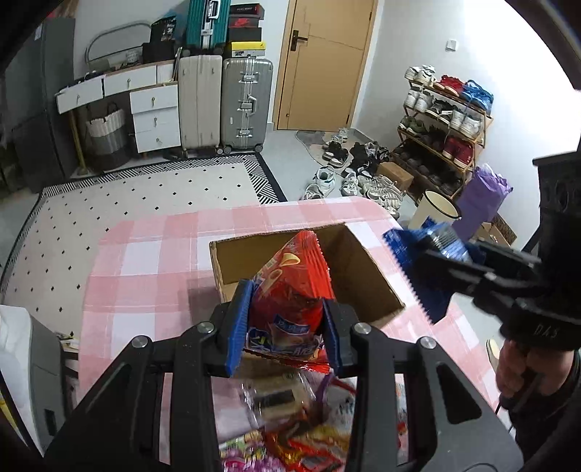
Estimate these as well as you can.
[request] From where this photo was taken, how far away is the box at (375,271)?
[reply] Maybe 29 cm.
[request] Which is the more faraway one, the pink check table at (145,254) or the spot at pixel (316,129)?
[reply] The spot at pixel (316,129) is further.
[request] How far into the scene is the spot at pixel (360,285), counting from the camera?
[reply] Close to 32 cm.
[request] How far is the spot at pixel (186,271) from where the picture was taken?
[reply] I'd say 36 cm.
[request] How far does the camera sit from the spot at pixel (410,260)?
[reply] 13 cm or so.
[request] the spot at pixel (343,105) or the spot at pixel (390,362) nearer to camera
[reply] The spot at pixel (390,362) is closest.
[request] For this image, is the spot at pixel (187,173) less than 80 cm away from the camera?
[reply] Nope.
